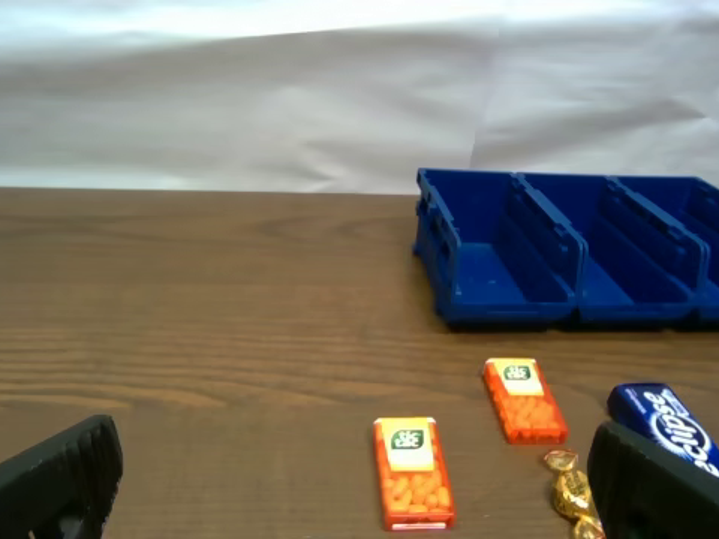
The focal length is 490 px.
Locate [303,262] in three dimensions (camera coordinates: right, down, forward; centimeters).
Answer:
(-5.5, -0.7, 47.7)

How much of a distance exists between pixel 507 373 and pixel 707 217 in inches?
11.44

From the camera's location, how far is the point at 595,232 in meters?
0.500

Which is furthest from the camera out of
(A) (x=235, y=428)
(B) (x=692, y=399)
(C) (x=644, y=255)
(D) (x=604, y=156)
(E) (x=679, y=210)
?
(D) (x=604, y=156)

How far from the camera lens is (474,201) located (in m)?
0.498

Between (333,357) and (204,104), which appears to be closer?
(333,357)

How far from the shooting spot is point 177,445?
28.9 cm

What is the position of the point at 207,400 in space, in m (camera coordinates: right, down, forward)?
(-0.102, 0.088, 0.321)

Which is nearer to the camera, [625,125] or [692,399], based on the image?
[692,399]

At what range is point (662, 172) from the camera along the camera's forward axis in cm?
62.7

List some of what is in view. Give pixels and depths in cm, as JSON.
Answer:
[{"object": "white backdrop", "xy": [177, 90], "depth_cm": 54.2}]

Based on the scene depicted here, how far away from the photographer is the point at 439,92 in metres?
0.551

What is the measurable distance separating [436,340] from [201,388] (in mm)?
182

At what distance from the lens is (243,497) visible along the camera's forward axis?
264 millimetres

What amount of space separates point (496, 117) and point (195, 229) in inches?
14.44

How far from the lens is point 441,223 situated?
39.6cm

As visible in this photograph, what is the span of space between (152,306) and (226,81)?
11.03 inches

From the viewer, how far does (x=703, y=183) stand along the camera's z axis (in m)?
0.480
